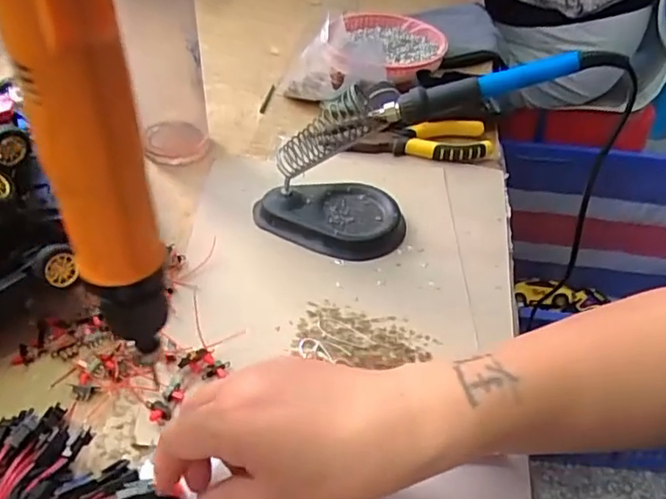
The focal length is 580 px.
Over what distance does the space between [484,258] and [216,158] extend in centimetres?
25.3

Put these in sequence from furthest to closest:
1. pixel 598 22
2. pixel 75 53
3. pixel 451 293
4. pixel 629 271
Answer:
pixel 629 271, pixel 598 22, pixel 451 293, pixel 75 53

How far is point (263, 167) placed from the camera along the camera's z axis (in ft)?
1.719

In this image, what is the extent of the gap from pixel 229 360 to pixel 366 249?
0.447 ft

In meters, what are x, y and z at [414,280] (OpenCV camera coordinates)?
(0.061, 0.023, 0.430)

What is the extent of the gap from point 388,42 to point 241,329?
41.2 centimetres

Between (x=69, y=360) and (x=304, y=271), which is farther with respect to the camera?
(x=304, y=271)

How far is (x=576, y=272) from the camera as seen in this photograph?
1.355 metres

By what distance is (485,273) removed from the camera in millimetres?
441

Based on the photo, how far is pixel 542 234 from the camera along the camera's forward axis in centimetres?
133.4

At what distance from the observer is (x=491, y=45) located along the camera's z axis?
28.82 inches

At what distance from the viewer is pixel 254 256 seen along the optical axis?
0.444 m

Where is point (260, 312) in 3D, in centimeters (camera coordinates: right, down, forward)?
(-5.0, 4.3, 39.7)

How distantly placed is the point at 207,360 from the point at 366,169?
0.229 meters

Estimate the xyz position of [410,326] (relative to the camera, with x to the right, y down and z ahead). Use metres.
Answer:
(0.053, 0.052, 0.394)

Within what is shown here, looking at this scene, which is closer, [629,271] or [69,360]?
[69,360]

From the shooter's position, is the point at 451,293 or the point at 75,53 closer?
the point at 75,53

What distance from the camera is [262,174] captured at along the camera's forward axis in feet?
1.689

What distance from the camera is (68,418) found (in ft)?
1.102

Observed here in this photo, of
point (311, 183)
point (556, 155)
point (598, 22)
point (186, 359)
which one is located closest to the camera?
point (186, 359)

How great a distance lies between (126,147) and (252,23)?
1.959ft

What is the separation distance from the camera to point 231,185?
509mm

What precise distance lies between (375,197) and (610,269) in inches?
42.10
